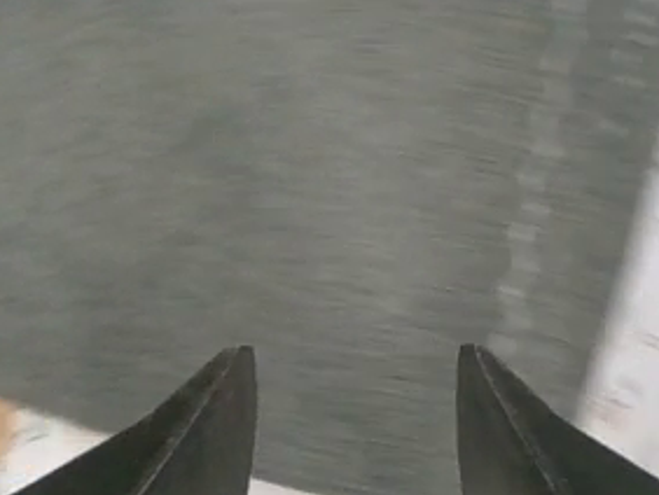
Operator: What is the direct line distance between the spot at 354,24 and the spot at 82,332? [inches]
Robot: About 5.8 inches.
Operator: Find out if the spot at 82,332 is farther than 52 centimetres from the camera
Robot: Nope.
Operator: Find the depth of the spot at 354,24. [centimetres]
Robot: About 34.1 centimetres.
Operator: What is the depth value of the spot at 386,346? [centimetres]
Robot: About 31.5 centimetres.
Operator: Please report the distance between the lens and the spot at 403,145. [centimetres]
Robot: About 33.1 centimetres.
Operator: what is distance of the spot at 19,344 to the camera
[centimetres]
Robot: About 31.1 centimetres.
